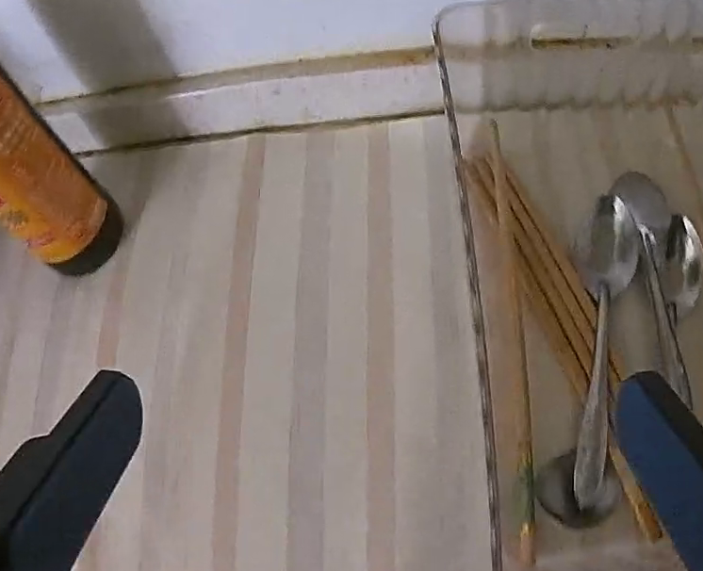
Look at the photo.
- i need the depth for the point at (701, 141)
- It's about 293 mm away.
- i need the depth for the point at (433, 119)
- It's about 325 mm away.
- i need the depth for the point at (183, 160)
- It's about 343 mm away.
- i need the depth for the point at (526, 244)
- It's about 281 mm away.
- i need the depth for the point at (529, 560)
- It's about 222 mm away.
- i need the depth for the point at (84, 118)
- It's about 327 mm away.
